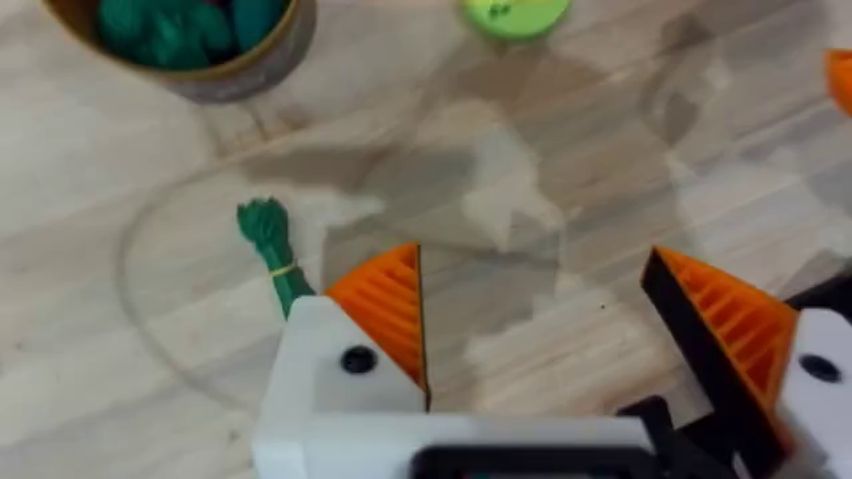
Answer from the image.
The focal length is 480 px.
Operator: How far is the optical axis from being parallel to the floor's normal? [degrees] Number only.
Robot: 11
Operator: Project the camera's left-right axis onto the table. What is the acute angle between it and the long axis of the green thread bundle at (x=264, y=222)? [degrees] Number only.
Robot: 65
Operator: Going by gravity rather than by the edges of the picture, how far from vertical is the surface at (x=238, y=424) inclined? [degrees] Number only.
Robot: 90
